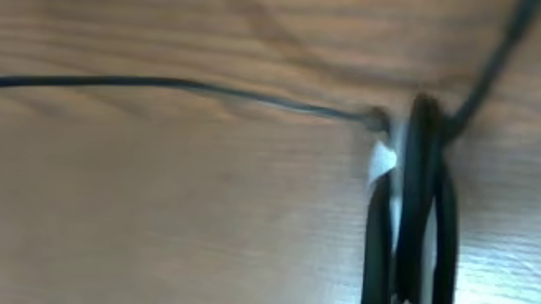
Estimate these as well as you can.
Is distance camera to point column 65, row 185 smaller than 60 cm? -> Yes
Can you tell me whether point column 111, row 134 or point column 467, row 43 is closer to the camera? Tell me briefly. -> Point column 467, row 43 is closer.
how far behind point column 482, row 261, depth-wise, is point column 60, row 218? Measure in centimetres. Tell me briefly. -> By about 15.8 cm.
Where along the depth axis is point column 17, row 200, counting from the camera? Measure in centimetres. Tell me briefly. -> Estimated at 43.3 cm.
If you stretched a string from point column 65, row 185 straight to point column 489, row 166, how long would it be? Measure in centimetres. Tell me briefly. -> It comes to 29.3 cm.
